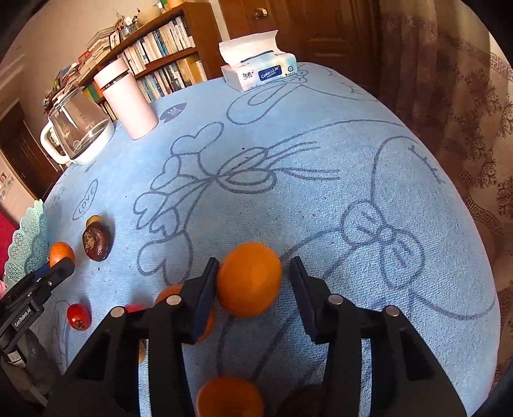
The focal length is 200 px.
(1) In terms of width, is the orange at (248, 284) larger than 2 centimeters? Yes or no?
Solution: Yes
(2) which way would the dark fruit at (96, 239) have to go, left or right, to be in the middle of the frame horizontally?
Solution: Right
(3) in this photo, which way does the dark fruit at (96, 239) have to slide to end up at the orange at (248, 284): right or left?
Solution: Right
